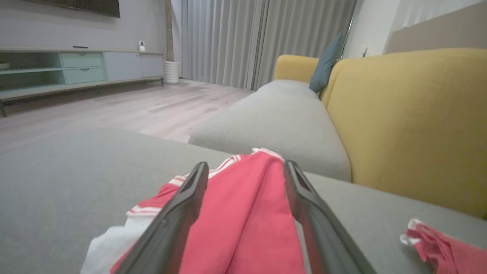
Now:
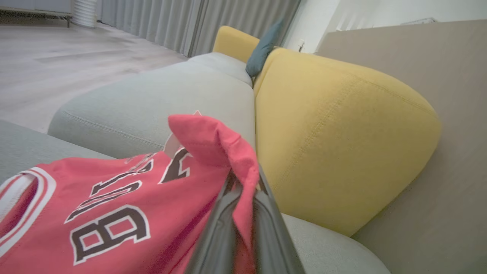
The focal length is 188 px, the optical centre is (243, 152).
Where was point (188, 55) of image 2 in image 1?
[251, 88]
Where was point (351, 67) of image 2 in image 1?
[437, 51]
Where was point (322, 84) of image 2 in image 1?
[412, 71]
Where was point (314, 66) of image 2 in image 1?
[395, 60]
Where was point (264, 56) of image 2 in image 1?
[328, 70]
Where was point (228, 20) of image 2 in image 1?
[283, 51]
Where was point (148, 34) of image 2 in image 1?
[217, 79]
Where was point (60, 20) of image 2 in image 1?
[156, 82]
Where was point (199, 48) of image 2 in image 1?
[260, 80]
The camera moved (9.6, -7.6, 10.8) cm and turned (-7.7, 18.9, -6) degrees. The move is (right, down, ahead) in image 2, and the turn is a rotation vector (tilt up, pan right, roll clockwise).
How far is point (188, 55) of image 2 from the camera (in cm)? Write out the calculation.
Match in image 1: (251, 88)
Lens distortion: small
Corrected for the turn = (251, 88) rotated by (7.7, -18.9, 6) degrees = (195, 53)
Shift in x = 195 − 188 = 7 px, too small to triangulate
Depth ≈ 320.9 cm
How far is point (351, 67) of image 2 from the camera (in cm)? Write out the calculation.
Match in image 1: (437, 51)
Lens distortion: too large to triangulate
Depth ≈ 41.9 cm
